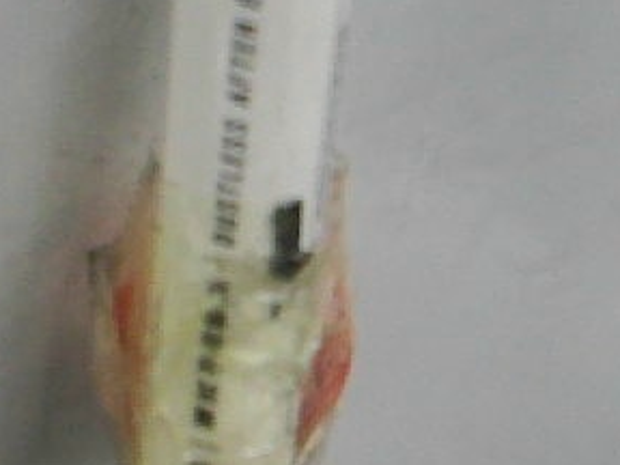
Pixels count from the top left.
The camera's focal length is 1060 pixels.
Tell me the distance from the camera to the point at (311, 362). (in cm) A rough figure will do. Say it as you would aloud.
Ten centimetres.
Checking: how far is the point at (496, 369) from my camera right now? (in cm) A rough figure will do. Say it as you would aloud.
Fifteen centimetres.
Is the point at (414, 270) or is the point at (149, 446) the farther one from the camera?
The point at (414, 270).
Can you tell how far the point at (513, 37) is from the camera? (in cm) A rough figure will do. Say it as you would aloud.
Twelve centimetres.
What's the distance from my viewpoint to the point at (91, 138)? (in cm) A rough figure will do. Say it as you would aloud.
Eleven centimetres.
What is the distance between the camera and the point at (354, 263)? (in cm) A rough figure will do. Say it as you would aloud.
Thirteen centimetres.
In the actual world, the point at (496, 369) is how far from the point at (311, 362)? (in cm) A rough figure will do. Say it as you would aloud.
Six centimetres.
